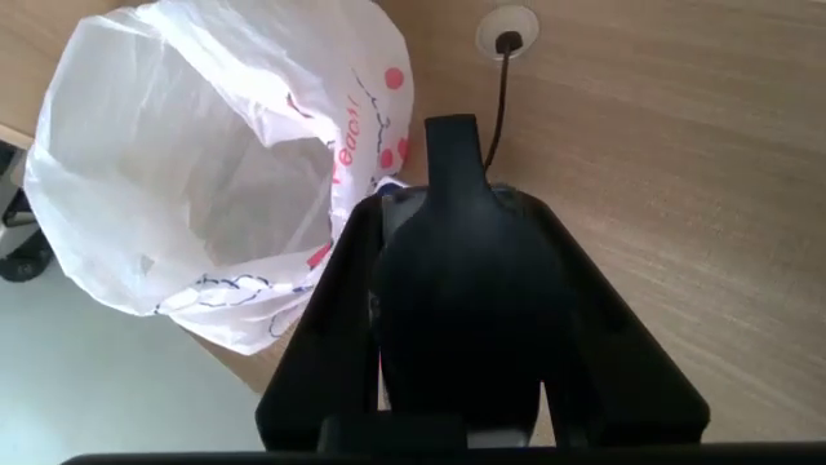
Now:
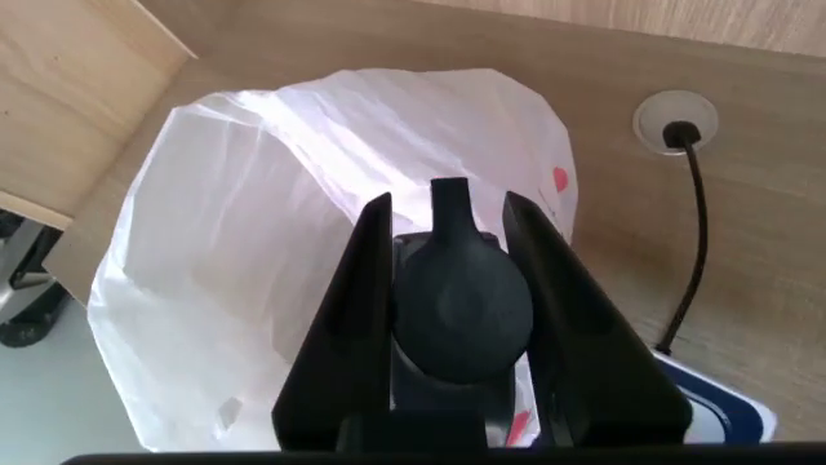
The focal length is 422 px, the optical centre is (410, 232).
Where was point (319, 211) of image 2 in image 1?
[226, 116]
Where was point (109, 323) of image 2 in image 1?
[42, 194]
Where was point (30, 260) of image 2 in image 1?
[19, 200]
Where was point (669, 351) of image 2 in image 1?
hidden
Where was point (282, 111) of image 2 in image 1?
[164, 21]
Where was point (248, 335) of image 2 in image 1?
[163, 210]
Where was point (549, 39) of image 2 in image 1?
out of view
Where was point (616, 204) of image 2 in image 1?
[452, 100]
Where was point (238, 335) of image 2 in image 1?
[153, 208]
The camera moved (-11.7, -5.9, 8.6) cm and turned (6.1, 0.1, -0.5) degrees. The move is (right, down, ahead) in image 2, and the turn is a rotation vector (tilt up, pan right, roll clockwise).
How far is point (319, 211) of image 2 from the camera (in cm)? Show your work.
In image 1: (226, 116)
Lens distortion: small
With the camera's turn undone = (226, 116) rotated by (-6.1, -0.1, 0.5) degrees = (230, 162)
Parallax in x = 230 − 319 = -89 px
Pixels from centre = 230 − 410 = -180 px
Depth = (focal length × move right − pixels from centre × move ahead) ÷ parallax = (422 × (-11.7) − (-180) × 8.6) ÷ (-89) = (-4937.4 − (-1548)) ÷ (-89) = -3389.4 ÷ (-89) = 38.1 cm
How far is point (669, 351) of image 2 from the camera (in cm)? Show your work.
In image 1: hidden, so can't triangulate
Depth by eye ≈ 26.5 cm
